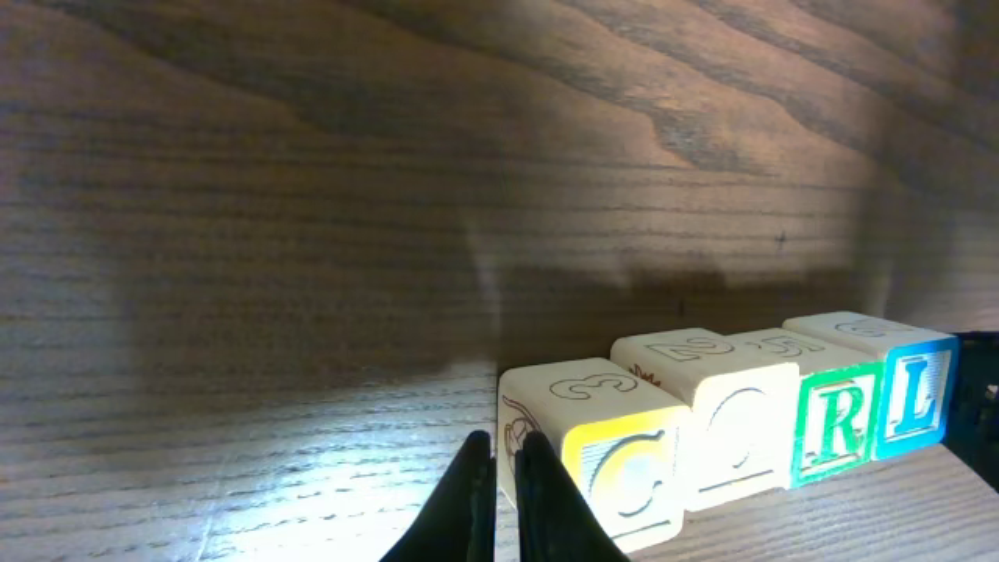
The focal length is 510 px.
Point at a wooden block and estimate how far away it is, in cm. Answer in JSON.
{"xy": [840, 372], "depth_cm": 11.5}
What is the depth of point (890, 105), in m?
0.152
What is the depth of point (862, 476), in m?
0.179
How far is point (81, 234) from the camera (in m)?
0.083
